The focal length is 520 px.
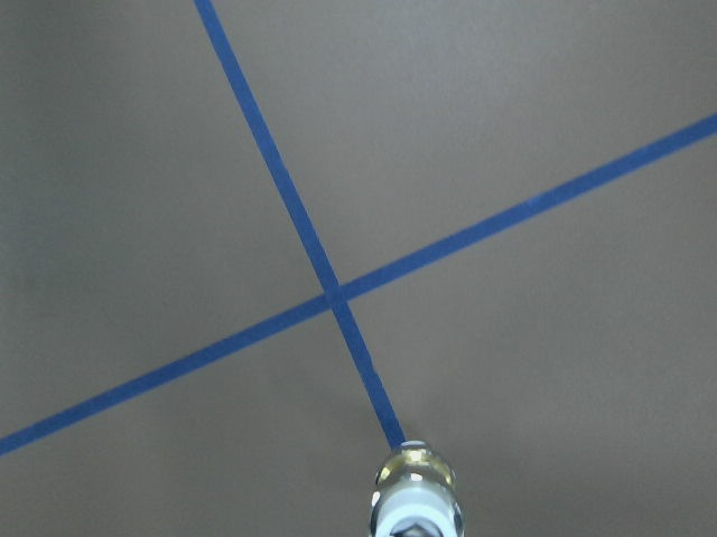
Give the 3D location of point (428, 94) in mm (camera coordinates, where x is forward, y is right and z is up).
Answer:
(306, 41, 102)

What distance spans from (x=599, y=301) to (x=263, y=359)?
19.5cm

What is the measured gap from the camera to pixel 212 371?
31.0 cm

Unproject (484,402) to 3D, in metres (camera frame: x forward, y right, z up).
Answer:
(0.291, 0.071, -0.077)

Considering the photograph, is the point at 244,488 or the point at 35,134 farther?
the point at 35,134

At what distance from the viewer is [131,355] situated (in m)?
0.317

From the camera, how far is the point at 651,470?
278 millimetres

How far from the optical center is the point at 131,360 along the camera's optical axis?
0.316m

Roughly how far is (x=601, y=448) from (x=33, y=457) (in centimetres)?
33.8

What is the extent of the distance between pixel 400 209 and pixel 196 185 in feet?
0.415

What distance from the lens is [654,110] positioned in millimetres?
290

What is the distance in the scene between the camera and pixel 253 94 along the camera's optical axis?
0.318m

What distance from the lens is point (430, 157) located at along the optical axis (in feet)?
0.995

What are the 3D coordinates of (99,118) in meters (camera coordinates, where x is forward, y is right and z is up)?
(0.329, -0.166, 0.095)

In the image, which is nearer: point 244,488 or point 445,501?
point 445,501

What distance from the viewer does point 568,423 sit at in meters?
0.285

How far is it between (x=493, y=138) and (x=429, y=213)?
2.24 inches

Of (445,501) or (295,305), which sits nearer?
(445,501)

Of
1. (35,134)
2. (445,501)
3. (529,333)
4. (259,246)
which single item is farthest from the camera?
(35,134)

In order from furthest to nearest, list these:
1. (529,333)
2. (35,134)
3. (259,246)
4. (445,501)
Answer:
(35,134) > (259,246) > (529,333) > (445,501)

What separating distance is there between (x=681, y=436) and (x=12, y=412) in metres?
0.394

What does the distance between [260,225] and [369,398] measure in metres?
0.121

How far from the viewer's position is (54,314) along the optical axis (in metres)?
0.324
